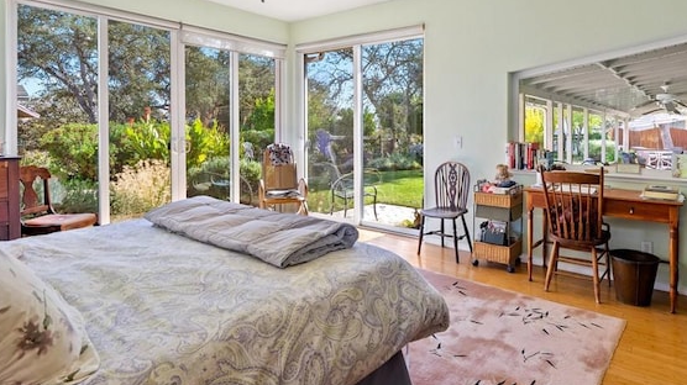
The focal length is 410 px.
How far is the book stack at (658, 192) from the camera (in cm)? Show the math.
Edges: (642, 191), (679, 194)
True span ≈ 25.3 cm
Span in the image = √((679 - 642)² + (194 - 191)²) = 37 px
Distance = focal length × true span / span in the image = 410 × 25.3 / 37 = 280.4 cm
